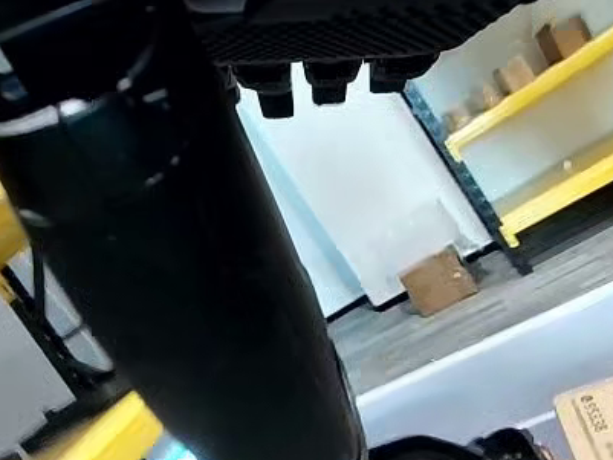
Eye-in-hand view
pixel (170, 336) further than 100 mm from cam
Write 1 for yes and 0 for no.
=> 0
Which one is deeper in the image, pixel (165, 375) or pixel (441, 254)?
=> Pixel (441, 254) is further away.
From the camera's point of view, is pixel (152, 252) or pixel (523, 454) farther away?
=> Pixel (523, 454) is the farther one.
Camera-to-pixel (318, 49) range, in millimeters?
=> I'd say 68 mm.
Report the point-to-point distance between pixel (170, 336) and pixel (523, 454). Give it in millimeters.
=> I'd say 374 mm.
